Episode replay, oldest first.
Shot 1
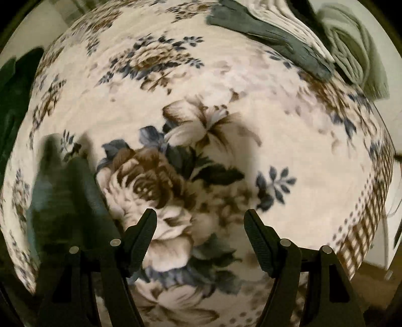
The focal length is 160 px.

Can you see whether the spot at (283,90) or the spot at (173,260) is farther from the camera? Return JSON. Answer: {"value": "spot at (283,90)"}
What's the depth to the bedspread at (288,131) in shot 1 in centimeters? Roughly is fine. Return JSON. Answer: {"value_cm": 22}
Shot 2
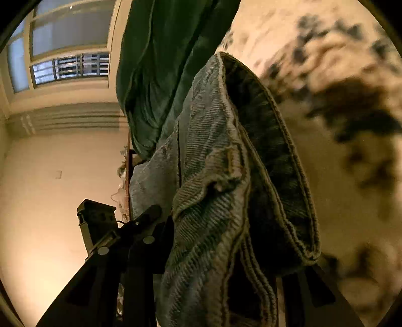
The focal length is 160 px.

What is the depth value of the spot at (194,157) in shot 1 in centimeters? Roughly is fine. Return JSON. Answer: {"value_cm": 23}
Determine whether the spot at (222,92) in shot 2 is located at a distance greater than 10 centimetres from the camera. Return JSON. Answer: {"value": false}
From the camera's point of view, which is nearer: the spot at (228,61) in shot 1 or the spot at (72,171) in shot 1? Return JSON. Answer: {"value": "spot at (72,171) in shot 1"}
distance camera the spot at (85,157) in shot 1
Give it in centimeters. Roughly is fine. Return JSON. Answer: {"value_cm": 24}
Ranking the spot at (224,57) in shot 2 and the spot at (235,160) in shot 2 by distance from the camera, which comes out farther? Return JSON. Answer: {"value": "spot at (224,57) in shot 2"}
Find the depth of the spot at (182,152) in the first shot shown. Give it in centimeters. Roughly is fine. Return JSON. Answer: {"value_cm": 23}
